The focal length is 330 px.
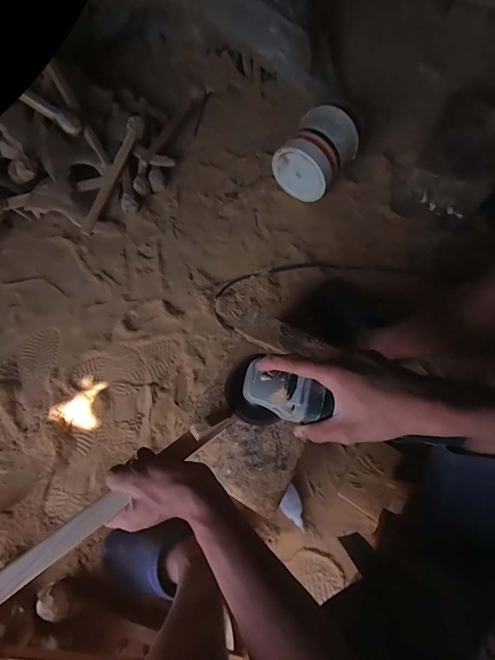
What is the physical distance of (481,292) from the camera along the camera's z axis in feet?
1.45

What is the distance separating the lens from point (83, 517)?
1.207ft

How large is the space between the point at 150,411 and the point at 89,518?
40.1cm

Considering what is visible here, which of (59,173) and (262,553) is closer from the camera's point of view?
(262,553)

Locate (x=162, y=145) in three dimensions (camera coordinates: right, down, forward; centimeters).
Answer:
(-27.6, -59.8, 106.0)

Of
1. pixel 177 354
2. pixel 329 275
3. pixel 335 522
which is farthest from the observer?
pixel 329 275

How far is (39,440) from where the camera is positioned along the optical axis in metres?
0.74

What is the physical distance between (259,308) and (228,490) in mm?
465

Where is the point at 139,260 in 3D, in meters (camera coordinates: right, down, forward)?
(-0.305, -0.196, 0.924)

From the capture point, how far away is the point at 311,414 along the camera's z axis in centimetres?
34.3

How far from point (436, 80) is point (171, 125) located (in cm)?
84.8

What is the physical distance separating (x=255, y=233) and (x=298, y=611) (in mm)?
853

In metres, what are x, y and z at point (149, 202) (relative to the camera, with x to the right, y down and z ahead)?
(-0.297, -0.385, 0.989)

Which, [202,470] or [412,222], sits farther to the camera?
[412,222]

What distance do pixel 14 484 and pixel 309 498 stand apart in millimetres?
635

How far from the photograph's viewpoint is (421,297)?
0.81m

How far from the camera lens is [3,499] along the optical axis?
695 millimetres

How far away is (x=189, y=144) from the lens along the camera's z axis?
42.57 inches

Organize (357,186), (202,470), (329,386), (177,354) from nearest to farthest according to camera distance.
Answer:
(329,386), (202,470), (177,354), (357,186)

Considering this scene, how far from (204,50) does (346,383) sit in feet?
4.03

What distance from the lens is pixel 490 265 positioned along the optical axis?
848 millimetres

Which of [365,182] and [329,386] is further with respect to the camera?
[365,182]

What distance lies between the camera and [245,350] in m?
0.66
